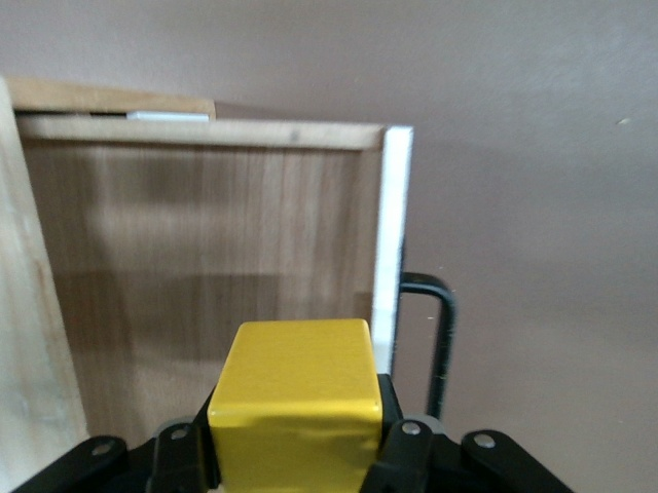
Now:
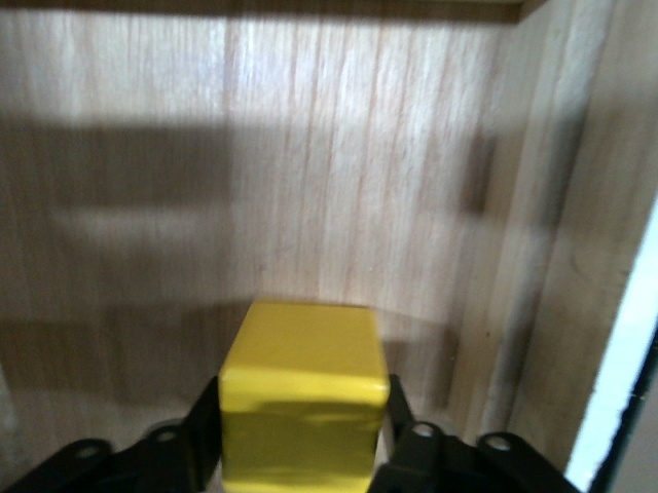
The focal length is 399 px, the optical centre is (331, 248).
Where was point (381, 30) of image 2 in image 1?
[287, 149]
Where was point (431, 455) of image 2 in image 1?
on the gripper
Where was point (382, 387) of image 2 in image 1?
moved
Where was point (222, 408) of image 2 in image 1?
on the gripper
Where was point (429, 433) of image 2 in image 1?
on the gripper
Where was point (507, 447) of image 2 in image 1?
on the gripper
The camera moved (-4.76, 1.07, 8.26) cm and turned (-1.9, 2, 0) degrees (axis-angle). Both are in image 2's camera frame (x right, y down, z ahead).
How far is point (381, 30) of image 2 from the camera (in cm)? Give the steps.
Same point in image 1: (287, 149)
Lens distortion: small
Corrected for the turn = (287, 149) rotated by (1.9, -2, 0) degrees = (272, 134)
Parallax in x = 272 − 381 = -109 px
Pixels from centre = 272 − 331 = -59 px
Depth = (focal length × move right − pixels from centre × move ahead) ÷ parallax = (399 × (-4.76) − (-59) × 8.26) ÷ (-109) = (-1899.24 − (-487.34)) ÷ (-109) = -1411.9 ÷ (-109) = 13.0 cm
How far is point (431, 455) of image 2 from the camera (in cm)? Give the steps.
Same point in image 1: it moves with the camera, so can't triangulate
Depth by eye ≈ 10.1 cm
